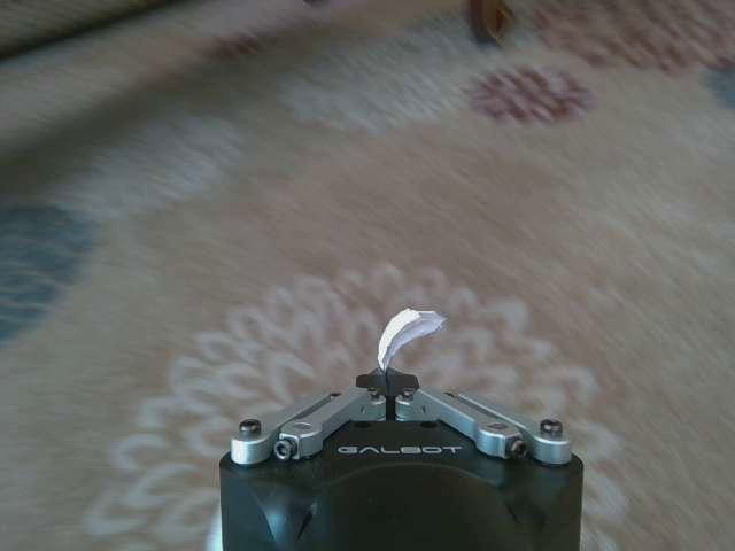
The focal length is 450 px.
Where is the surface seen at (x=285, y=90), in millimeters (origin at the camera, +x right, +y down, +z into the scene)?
(-157, -389, 924)

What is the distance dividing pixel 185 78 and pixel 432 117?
64.7 cm

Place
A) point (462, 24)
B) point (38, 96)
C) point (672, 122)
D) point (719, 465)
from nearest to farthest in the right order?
1. point (719, 465)
2. point (672, 122)
3. point (462, 24)
4. point (38, 96)

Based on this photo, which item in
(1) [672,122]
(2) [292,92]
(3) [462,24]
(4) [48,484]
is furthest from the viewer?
(3) [462,24]

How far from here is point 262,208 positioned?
25.45 inches

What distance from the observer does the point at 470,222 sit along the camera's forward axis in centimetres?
56.2

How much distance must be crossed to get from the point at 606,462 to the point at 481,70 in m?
0.744

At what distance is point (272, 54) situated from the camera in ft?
3.552

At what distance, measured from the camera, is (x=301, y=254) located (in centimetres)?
56.7

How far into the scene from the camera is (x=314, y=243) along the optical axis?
1.895 feet

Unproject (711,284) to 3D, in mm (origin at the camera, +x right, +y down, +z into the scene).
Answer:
(354, 6, 448)

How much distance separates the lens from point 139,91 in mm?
1047

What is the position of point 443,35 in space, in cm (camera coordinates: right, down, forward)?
(18.8, -55.3, 101.2)

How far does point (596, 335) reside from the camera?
427mm

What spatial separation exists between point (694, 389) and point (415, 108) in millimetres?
599

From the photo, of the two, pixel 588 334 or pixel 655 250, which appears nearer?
pixel 588 334

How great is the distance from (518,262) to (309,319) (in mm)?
242

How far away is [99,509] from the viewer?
37.9cm

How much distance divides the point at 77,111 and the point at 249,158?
565 millimetres

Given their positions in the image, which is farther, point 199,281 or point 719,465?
point 199,281

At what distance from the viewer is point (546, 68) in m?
0.827

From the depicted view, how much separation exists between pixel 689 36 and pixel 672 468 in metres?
0.870

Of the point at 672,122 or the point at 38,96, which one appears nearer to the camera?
the point at 672,122
